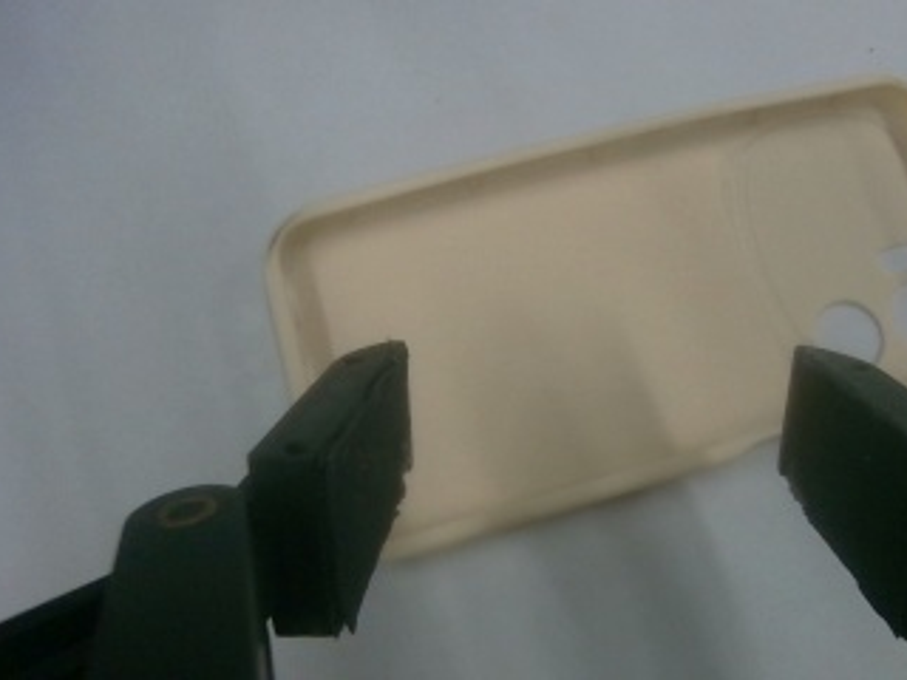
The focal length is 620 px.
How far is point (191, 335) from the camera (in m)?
0.140
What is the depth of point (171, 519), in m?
0.061
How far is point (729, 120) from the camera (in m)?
0.156
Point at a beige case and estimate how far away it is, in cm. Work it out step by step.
Pixel: (602, 276)
Edge pixels: (599, 137), (697, 466)
Size in pixels = sqrt((697 - 599)^2 + (466 - 137)^2) = 343 px
Real size: about 8.3 cm
Depth = focal length * real size / size in pixels = 620 * 8.3 / 343 = 15.0 cm
